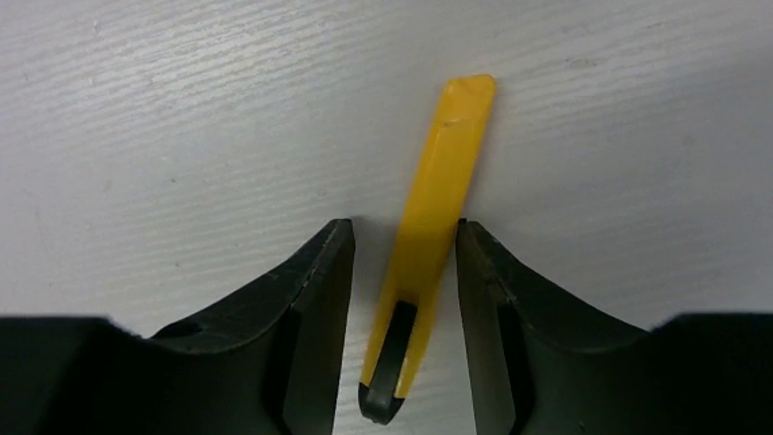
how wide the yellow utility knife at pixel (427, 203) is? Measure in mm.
15 mm
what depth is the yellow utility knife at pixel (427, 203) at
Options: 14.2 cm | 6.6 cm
14.2 cm
